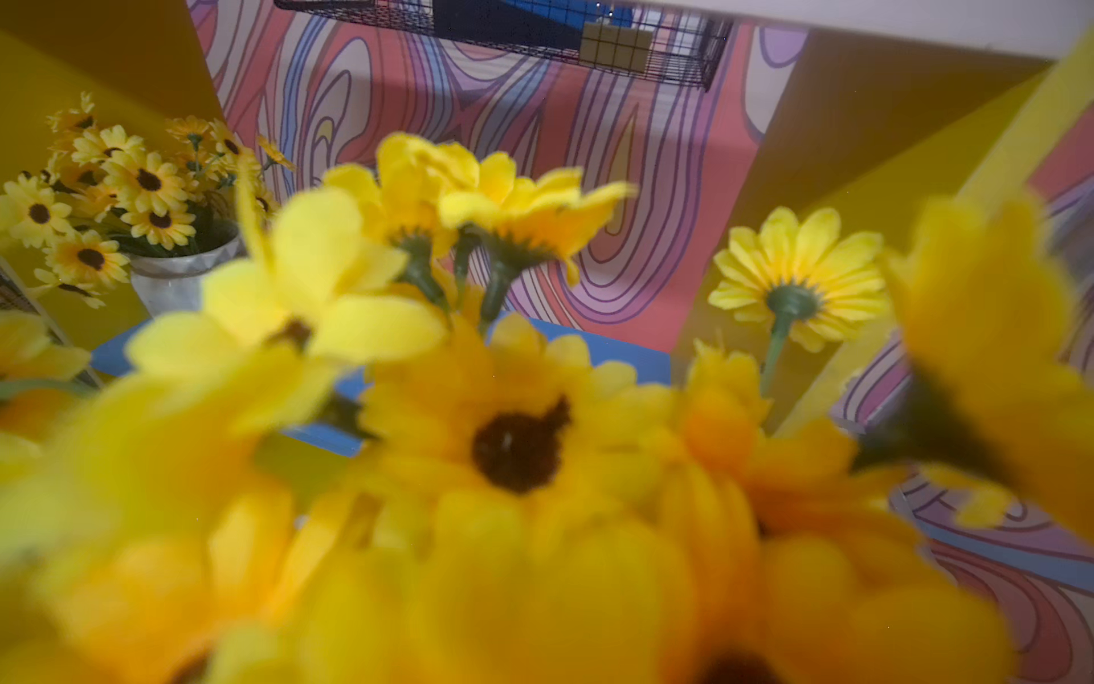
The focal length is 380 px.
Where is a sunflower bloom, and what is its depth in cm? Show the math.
Position in the image: (81, 257)
Edges: (85, 283), (87, 230)
Span in pixels = √((87 - 85)² + (283 - 230)²) = 53 px
Real span ≈ 3.5 cm
Distance = focal length · real span / span in pixels = 380 · 3.5 / 53 = 25.1 cm
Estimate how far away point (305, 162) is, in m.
0.62
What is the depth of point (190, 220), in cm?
28.8
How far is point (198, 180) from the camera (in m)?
0.32
